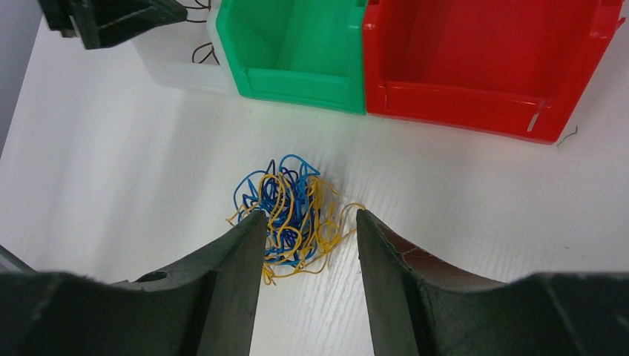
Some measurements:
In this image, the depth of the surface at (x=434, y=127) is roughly 25 centimetres.
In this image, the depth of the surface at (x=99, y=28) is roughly 24 centimetres.
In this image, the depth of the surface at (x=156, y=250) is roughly 36 centimetres.
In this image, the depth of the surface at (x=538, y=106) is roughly 18 centimetres.
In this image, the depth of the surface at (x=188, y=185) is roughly 35 centimetres.
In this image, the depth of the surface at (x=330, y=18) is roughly 30 centimetres.
